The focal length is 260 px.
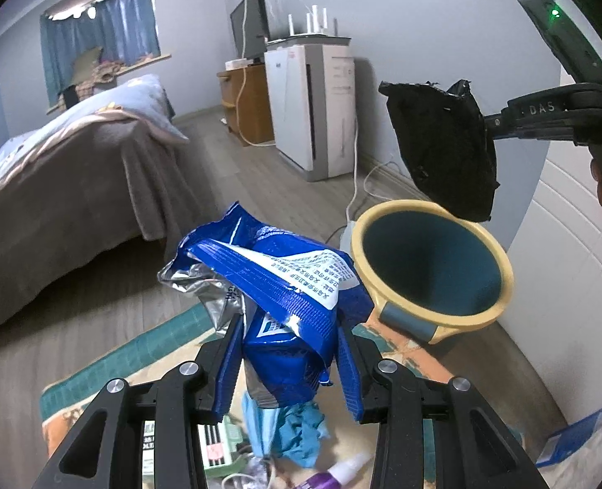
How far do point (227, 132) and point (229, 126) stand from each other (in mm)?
185

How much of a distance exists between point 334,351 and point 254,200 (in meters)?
0.915

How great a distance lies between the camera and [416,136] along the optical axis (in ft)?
0.626

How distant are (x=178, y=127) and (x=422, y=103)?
271.8 centimetres

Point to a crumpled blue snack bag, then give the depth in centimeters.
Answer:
(285, 297), 10.1 centimeters

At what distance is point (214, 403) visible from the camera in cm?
6.0

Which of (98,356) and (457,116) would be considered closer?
(457,116)

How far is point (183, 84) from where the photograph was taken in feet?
7.549

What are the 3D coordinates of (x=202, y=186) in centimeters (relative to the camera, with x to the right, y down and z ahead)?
(-45.2, -27.5, 110.4)

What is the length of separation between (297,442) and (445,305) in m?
0.428

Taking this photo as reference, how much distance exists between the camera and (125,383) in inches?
2.22

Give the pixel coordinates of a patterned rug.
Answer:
(132, 355)

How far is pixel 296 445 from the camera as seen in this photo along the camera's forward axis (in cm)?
16.5

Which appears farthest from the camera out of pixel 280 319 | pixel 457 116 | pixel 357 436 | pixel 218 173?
pixel 218 173

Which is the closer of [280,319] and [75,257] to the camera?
[280,319]

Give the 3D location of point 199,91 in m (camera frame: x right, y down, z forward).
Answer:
(-1.172, -1.830, 2.461)

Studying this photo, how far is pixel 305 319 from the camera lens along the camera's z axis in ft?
0.312

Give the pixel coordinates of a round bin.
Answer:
[430, 268]

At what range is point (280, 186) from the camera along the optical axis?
1042 millimetres

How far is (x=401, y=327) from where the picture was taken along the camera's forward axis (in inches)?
10.17
